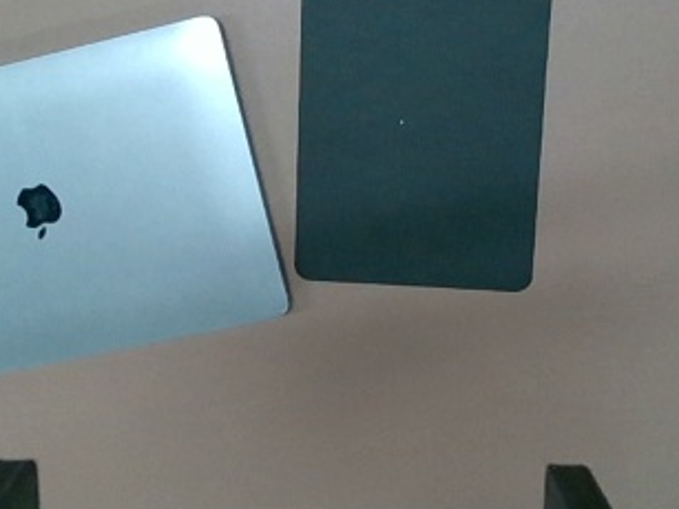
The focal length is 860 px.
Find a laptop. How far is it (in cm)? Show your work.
Pixel: (54, 206)
Endpoints: (13, 65), (85, 355)
Size in the image = sqrt((85 - 13)^2 + (355 - 65)^2) = 299 px
Real size: about 20.8 cm
Depth = focal length * real size / size in the image = 860 * 20.8 / 299 = 59.8 cm
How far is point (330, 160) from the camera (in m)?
0.583
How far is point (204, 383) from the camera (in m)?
0.614
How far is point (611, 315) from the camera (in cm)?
58.4
